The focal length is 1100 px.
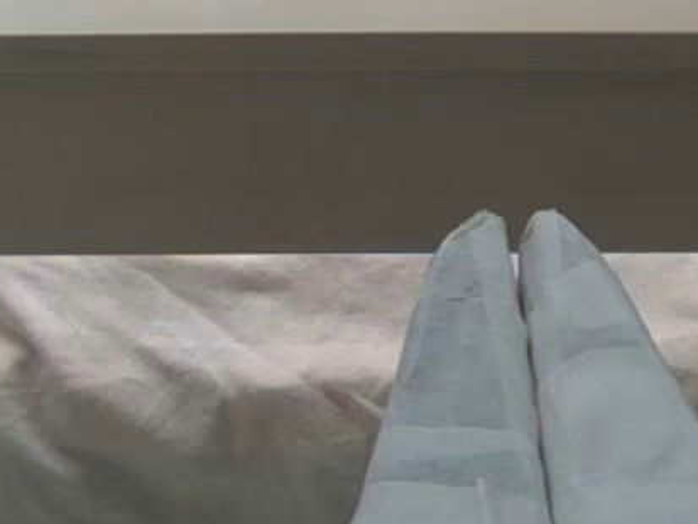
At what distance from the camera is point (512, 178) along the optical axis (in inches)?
16.27

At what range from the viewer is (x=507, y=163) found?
1.339ft

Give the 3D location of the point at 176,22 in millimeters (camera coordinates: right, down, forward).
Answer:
(-58, -82, 386)

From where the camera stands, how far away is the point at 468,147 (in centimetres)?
40.4

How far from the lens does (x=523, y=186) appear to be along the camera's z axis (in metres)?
0.415

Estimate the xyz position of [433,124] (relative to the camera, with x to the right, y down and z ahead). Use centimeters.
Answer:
(3.2, -4.9, 39.8)

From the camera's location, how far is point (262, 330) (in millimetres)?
720

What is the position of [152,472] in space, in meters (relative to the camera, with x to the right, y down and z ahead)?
(-0.125, 0.138, 0.721)

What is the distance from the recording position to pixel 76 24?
38.9 cm

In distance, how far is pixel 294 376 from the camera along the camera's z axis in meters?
0.702

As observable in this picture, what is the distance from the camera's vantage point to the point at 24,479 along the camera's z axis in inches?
28.43

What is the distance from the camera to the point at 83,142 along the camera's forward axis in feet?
1.361

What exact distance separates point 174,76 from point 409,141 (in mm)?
86
